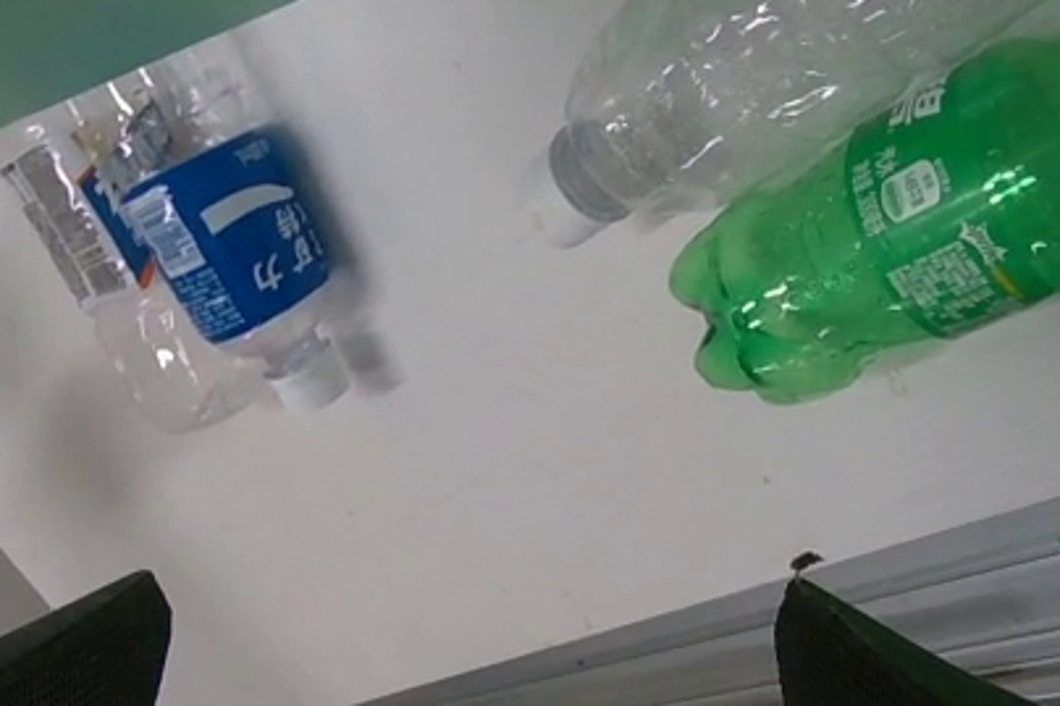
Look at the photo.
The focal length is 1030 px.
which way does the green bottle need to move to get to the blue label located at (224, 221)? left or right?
Left.

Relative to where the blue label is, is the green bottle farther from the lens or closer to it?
Closer.

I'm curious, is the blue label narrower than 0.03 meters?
No.

